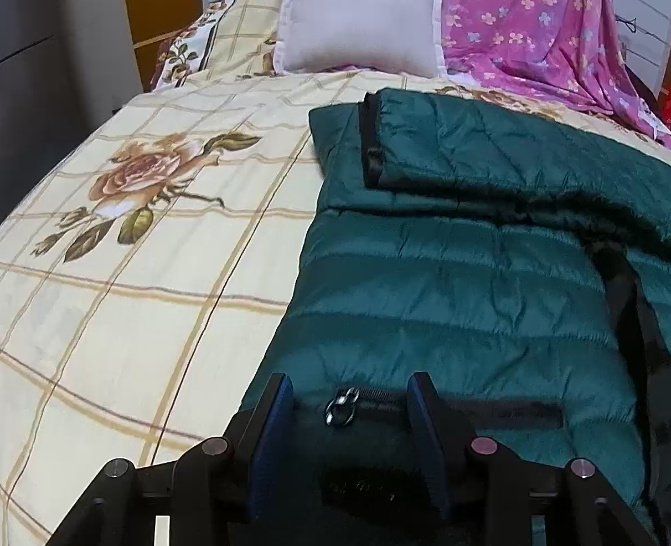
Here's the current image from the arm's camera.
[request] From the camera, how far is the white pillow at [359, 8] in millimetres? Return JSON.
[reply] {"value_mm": 603}
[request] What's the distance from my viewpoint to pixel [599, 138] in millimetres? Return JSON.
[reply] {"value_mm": 269}
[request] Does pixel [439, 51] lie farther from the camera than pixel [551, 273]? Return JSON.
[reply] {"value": true}
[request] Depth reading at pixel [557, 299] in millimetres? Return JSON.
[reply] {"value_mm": 176}
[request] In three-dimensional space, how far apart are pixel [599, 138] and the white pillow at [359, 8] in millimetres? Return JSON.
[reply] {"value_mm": 612}
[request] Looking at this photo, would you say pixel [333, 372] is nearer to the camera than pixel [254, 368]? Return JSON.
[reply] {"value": true}
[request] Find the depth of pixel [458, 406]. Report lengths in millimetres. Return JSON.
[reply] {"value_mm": 140}
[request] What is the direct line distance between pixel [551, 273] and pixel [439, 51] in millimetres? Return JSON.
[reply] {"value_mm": 759}
